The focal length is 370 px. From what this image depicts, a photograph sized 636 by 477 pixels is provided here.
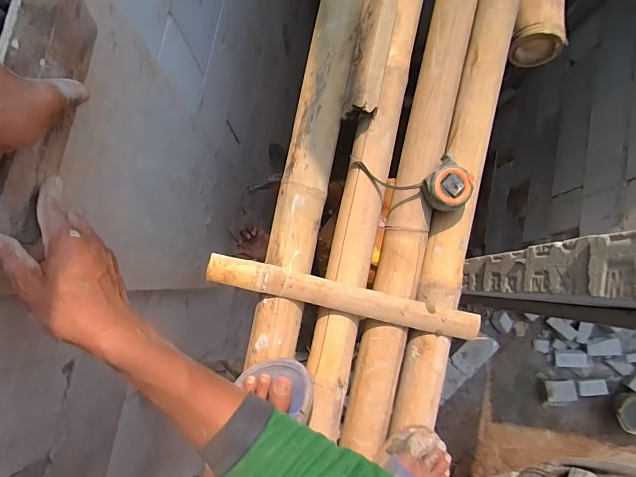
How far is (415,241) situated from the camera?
597 millimetres

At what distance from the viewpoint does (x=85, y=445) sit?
0.621 m

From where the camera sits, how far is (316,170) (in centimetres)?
58.5

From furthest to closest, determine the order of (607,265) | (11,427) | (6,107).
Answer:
(607,265), (11,427), (6,107)

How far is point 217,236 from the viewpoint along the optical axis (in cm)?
108.6

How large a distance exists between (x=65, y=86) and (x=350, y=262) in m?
0.410

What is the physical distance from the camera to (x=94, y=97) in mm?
468

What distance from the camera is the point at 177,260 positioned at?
2.695ft

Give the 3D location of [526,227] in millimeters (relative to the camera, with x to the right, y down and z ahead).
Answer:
(1016, -52, 1795)

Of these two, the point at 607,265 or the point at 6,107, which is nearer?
the point at 6,107

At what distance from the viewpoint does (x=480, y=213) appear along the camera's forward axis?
93.90 inches

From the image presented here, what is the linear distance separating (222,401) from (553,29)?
816 millimetres

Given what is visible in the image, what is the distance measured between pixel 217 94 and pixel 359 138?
45.5cm

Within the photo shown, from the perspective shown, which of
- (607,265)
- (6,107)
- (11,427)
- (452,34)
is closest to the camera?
(6,107)

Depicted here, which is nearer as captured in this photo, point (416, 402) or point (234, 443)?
point (234, 443)

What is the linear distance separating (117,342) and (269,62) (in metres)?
1.271

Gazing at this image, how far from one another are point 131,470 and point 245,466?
0.704m

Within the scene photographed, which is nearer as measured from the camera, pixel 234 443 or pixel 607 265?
pixel 234 443

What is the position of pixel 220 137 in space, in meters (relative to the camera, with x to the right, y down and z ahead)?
(-0.250, -0.260, 0.968)

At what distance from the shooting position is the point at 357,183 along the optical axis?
0.599 metres

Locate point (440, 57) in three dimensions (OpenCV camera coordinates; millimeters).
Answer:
(202, -298, 613)

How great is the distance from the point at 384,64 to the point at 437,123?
0.417 feet

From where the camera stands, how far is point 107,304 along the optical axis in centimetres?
32.9
